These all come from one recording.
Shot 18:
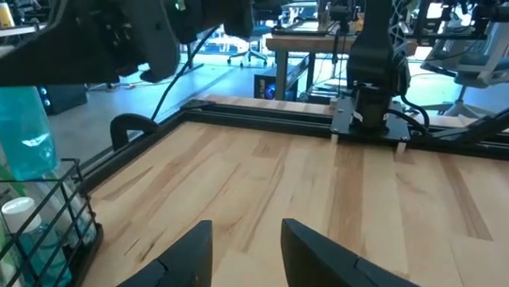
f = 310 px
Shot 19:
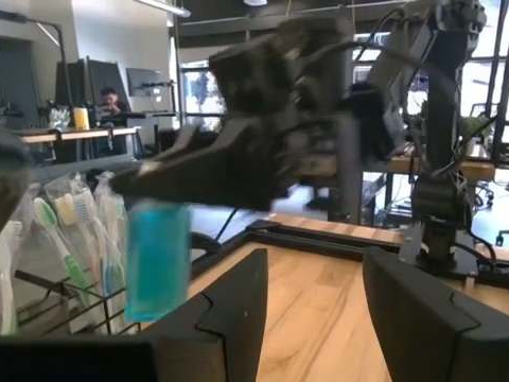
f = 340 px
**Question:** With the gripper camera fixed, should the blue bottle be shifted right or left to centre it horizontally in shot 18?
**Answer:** right

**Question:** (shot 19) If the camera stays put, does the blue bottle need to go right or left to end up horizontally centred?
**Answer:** right

